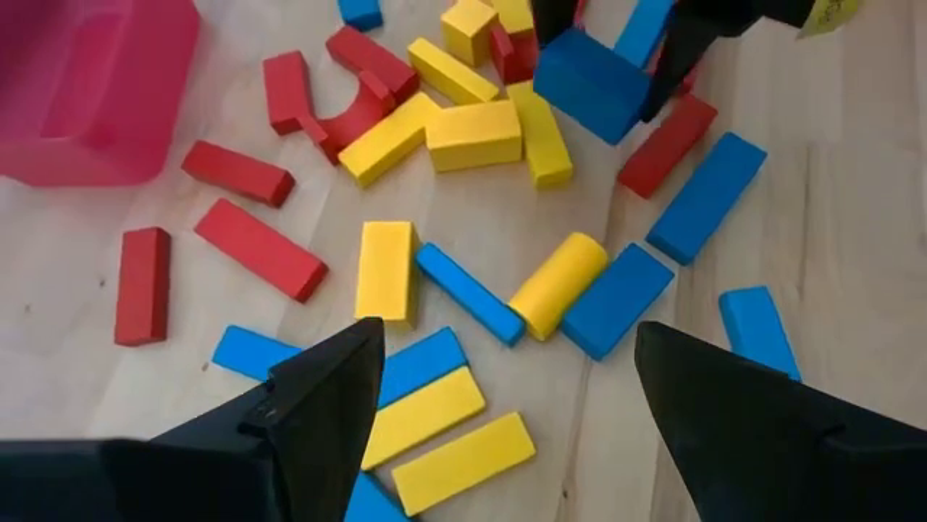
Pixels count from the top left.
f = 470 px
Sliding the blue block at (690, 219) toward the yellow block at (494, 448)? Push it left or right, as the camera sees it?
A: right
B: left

B

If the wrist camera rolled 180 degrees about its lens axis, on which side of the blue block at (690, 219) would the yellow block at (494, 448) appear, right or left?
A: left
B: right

B

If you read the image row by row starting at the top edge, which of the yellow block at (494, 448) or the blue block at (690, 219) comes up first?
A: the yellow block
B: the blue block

B

